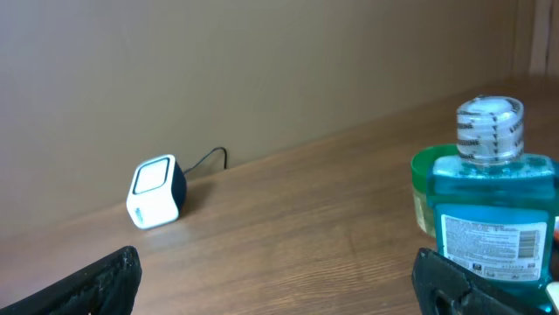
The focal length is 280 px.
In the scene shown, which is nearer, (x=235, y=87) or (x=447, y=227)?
(x=447, y=227)

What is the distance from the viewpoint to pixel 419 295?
0.298 ft

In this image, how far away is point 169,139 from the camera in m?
0.623

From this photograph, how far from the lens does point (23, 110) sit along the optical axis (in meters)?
0.578

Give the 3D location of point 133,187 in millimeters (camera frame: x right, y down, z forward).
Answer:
(-271, 58, 534)

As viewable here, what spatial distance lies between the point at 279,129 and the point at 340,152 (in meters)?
0.151

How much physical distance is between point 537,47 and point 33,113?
1.033 meters

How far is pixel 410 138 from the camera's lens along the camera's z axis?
507 millimetres

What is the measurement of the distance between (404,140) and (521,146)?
355 mm

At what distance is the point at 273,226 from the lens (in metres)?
0.414

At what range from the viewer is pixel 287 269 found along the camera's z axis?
33.3 centimetres

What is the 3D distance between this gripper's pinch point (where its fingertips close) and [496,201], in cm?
16.7

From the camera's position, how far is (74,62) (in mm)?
546

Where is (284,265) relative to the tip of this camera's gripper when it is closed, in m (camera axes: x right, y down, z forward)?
(0.009, 0.096, 0.247)

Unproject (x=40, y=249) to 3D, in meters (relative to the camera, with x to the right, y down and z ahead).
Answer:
(-0.499, 0.195, 0.592)

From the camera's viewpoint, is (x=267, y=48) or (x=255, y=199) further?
(x=267, y=48)

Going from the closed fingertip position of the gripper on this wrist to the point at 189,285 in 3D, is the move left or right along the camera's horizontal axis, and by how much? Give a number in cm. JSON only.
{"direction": "left", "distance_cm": 11.1}

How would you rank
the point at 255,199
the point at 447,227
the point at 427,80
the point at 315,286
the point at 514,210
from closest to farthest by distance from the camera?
the point at 514,210 → the point at 447,227 → the point at 315,286 → the point at 255,199 → the point at 427,80

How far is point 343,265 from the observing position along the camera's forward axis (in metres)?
0.313

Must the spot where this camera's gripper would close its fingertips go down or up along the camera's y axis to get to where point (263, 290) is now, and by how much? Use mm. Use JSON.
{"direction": "down", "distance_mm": 116}

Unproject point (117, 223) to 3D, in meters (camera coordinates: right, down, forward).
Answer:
(-0.332, 0.138, 0.586)

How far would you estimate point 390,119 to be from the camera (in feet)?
1.974

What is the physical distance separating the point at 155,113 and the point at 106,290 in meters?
0.575

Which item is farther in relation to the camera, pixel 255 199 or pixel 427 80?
pixel 427 80

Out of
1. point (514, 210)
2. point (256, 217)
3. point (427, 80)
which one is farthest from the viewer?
point (427, 80)

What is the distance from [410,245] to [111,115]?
600 millimetres

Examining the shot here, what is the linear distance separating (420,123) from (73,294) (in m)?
0.587
